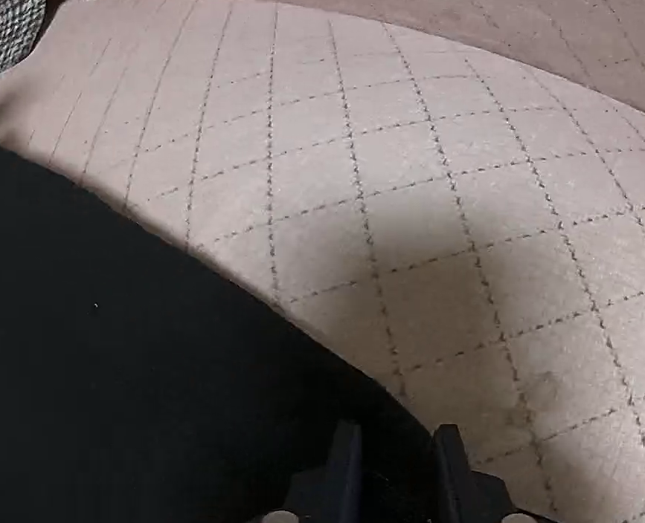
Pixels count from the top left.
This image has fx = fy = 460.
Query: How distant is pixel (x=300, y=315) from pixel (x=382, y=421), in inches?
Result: 1.9 inches.
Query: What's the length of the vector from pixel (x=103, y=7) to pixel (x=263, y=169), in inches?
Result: 14.0 inches.
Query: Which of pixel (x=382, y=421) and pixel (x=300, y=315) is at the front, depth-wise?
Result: Pixel (x=382, y=421).
